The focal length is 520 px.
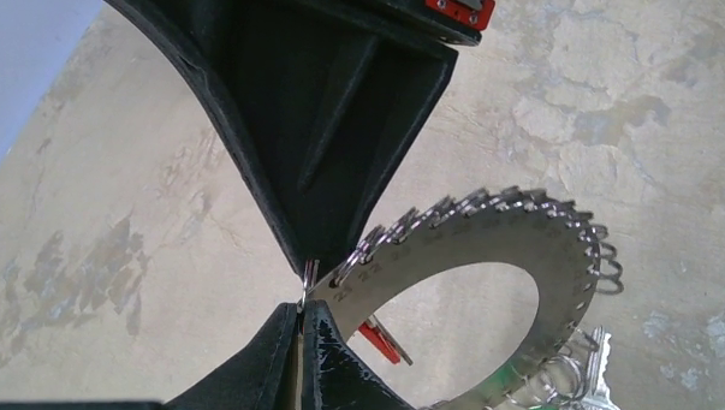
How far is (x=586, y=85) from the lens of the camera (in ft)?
1.039

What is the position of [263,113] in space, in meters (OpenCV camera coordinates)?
(-0.025, -0.023, 0.131)

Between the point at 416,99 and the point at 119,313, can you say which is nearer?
the point at 416,99

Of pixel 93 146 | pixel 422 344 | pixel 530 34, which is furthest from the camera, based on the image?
pixel 93 146

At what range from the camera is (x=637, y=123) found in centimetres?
29.1

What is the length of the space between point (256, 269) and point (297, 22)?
0.776 ft

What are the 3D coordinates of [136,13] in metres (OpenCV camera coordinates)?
(-0.046, -0.039, 0.104)

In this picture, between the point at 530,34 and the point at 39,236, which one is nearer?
the point at 530,34

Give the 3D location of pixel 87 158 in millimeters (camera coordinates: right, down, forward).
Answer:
(-274, -47, 498)

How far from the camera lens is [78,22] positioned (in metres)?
0.690

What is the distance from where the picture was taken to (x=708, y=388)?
215 mm

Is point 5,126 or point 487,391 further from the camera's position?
point 5,126

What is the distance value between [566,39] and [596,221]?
5.32 inches

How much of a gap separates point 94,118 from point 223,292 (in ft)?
1.021

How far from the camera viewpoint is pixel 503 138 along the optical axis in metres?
0.319

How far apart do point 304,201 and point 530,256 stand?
80 mm

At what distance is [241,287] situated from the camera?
1.103 ft

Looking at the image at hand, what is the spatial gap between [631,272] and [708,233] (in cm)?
3.8

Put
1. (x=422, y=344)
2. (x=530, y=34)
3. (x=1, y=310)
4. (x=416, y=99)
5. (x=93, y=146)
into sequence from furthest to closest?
(x=93, y=146), (x=1, y=310), (x=530, y=34), (x=422, y=344), (x=416, y=99)

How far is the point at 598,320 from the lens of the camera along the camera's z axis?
0.245 meters

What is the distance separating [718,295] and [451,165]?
0.151 metres

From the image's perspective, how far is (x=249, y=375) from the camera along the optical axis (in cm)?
8.6

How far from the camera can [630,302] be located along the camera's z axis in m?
0.244
